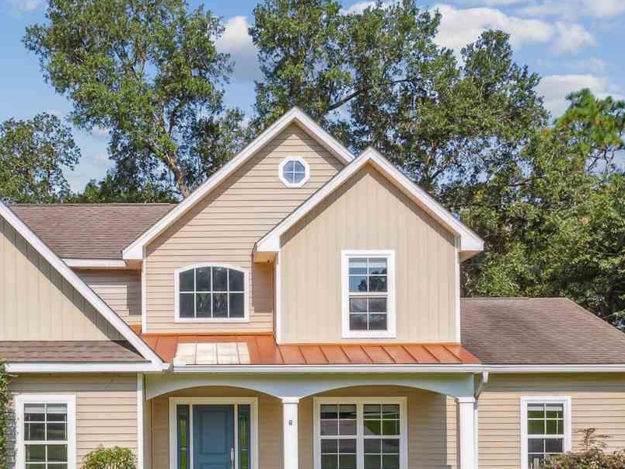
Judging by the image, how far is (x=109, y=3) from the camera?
3691 cm

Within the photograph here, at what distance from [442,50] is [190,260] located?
21.0 m

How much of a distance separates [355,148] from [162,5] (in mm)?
10560

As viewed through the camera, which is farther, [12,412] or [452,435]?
[452,435]

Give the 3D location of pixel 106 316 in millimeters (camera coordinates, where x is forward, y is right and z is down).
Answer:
(15412, -3902, 1548)

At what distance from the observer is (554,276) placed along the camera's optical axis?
29654mm

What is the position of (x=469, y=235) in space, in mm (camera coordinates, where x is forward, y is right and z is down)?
(17744, 3144, 62)

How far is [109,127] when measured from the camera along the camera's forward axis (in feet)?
120

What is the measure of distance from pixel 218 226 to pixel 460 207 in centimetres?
1832

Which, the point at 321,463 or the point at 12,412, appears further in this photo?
the point at 321,463

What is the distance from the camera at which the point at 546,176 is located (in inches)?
1332

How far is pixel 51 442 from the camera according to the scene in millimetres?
14749

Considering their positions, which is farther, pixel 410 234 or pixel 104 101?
pixel 104 101

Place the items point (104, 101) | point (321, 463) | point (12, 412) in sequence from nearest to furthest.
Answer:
point (12, 412) < point (321, 463) < point (104, 101)

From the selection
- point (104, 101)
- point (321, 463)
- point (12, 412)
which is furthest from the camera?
point (104, 101)

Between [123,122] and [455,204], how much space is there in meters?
14.3

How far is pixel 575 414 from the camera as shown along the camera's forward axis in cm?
1799

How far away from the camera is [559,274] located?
96.3 feet

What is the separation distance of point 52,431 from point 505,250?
24.0 m

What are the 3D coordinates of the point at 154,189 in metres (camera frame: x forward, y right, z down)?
(37.47, -7.16, -2.00)

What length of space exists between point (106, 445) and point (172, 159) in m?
23.1

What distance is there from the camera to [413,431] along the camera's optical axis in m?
17.6

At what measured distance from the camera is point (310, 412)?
17.4 metres
